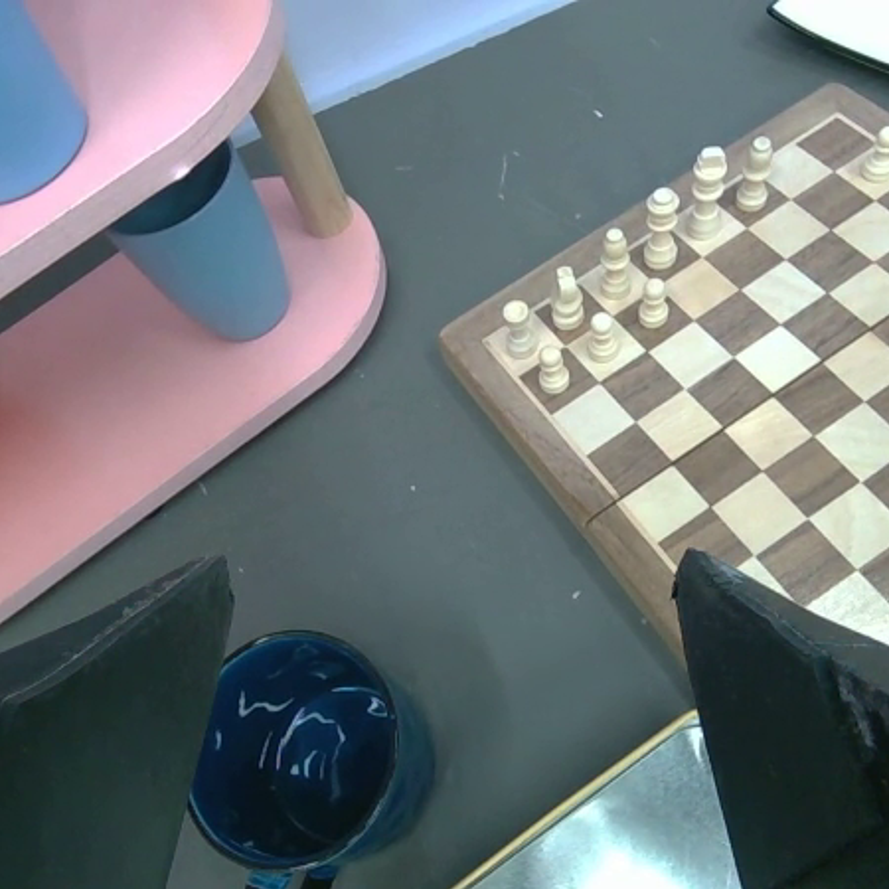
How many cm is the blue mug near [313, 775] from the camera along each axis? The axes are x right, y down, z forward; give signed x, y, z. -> (-6.2, 14.0, 36.0)
